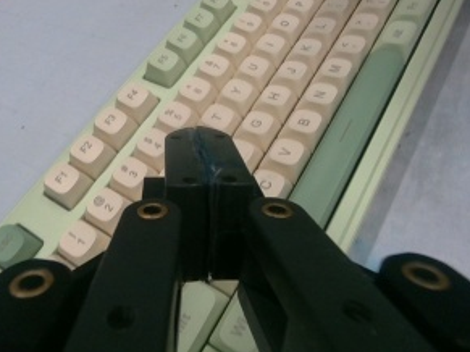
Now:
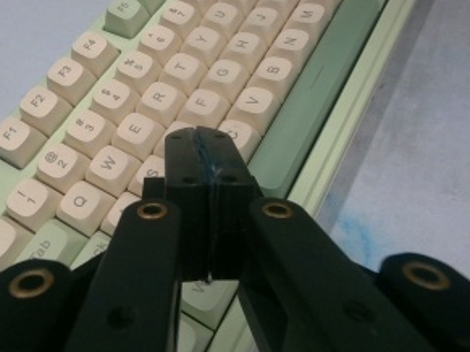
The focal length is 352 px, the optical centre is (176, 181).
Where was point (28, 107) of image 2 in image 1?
[77, 153]
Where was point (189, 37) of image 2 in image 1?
[225, 89]
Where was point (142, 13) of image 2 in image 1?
[181, 65]
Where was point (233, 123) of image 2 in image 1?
[266, 173]
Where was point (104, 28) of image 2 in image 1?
[144, 77]
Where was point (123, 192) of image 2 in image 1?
hidden
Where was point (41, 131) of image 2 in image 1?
[89, 176]
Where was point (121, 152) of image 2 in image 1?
hidden
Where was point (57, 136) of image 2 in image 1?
[102, 179]
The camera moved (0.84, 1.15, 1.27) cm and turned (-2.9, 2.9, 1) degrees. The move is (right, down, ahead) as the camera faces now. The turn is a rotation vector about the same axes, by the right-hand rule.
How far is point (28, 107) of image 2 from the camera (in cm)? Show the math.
Match in image 1: (77, 153)
Lens distortion: small
Corrected for the turn = (77, 153) rotated by (2.9, -2.9, -1) degrees = (56, 136)
Disparity in y = 136 − 107 = 29 px
Pixels from centre = 136 − 181 = -45 px
Depth = (focal length × move down − pixels from centre × move ahead) / disparity = (352 × 1.15 − (-45) × 1.27) / 29 = (404.8 − (-57.15)) / 29 = 461.95 / 29 = 15.9 cm
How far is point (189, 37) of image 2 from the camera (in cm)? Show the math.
Match in image 1: (225, 89)
Lens distortion: small
Corrected for the turn = (225, 89) rotated by (2.9, -2.9, -1) degrees = (206, 70)
Disparity in y = 70 − 37 = 33 px
Pixels from centre = 70 − 181 = -111 px
Depth = (focal length × move down − pixels from centre × move ahead) / disparity = (352 × 1.15 − (-111) × 1.27) / 33 = (404.8 − (-140.97)) / 33 = 545.77 / 33 = 16.5 cm
